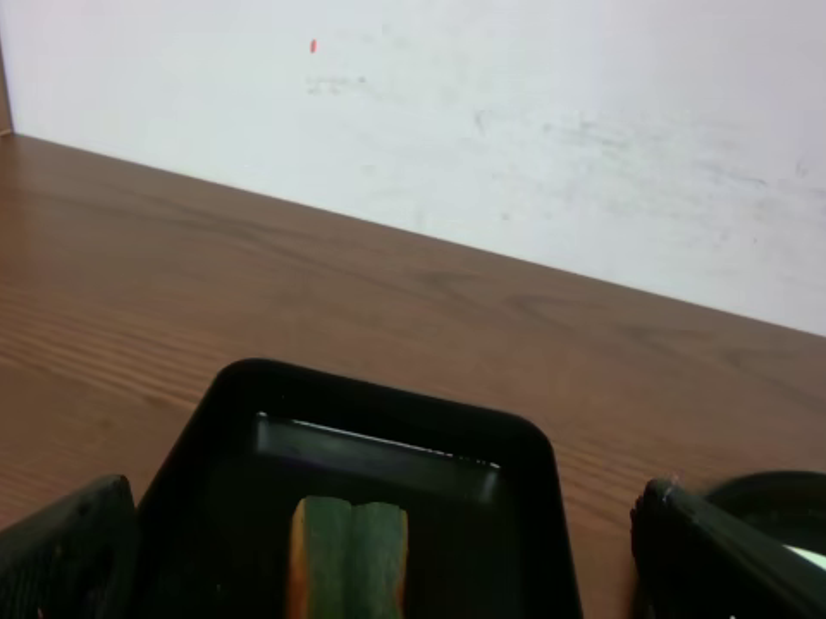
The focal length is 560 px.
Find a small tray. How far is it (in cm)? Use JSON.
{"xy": [296, 432], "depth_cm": 33.0}
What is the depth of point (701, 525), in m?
0.076
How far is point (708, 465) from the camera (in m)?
0.380
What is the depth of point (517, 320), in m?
0.499
